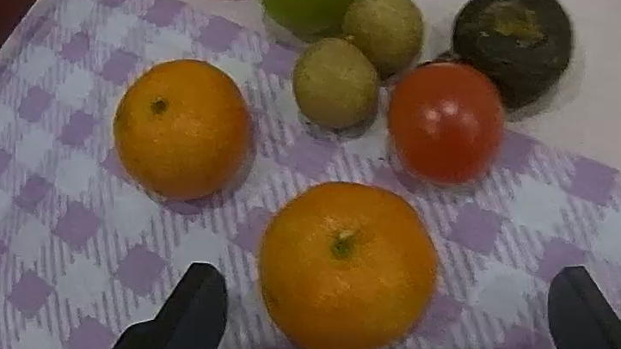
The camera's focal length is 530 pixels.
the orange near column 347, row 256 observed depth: 11 cm
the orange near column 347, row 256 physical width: 4 cm
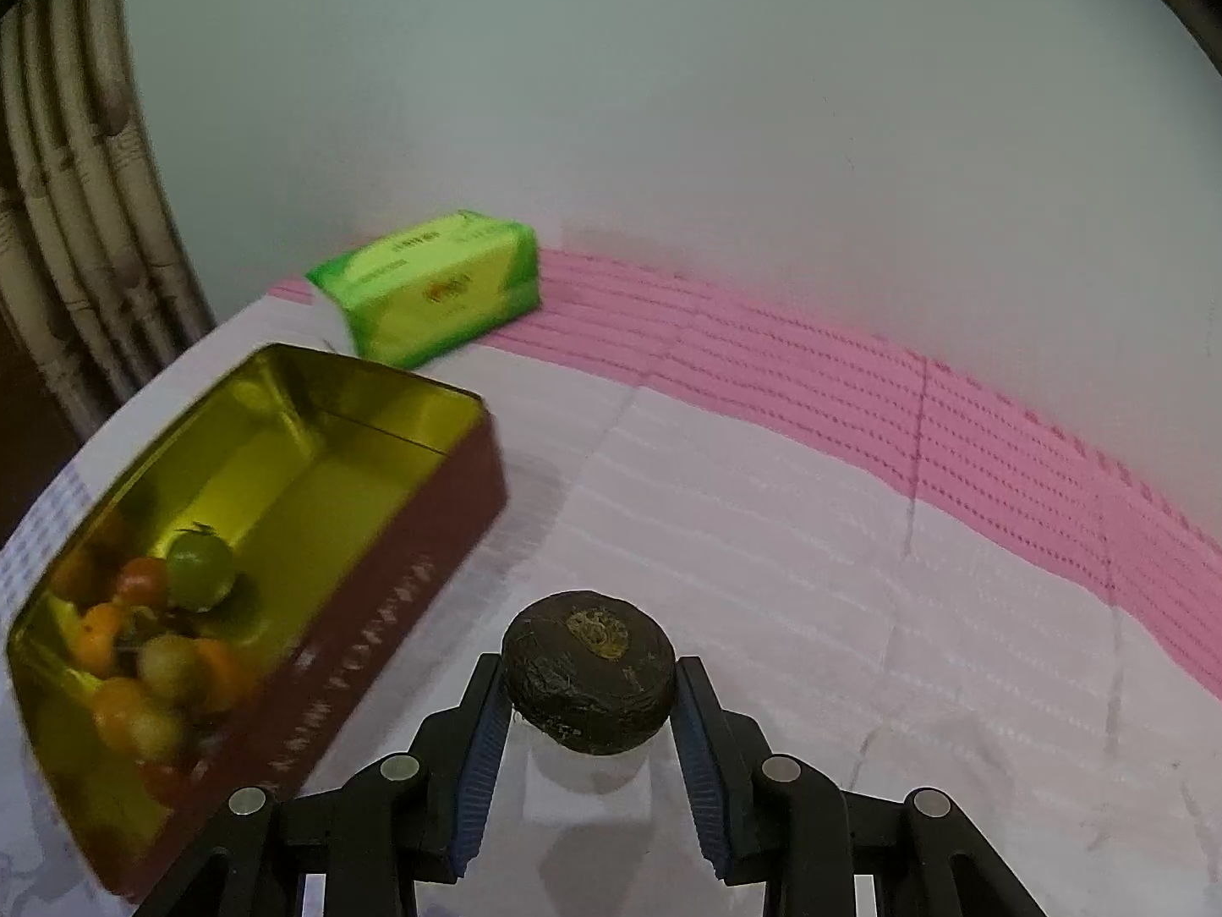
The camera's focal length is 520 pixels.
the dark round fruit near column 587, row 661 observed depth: 10 cm
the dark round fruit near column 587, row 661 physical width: 4 cm
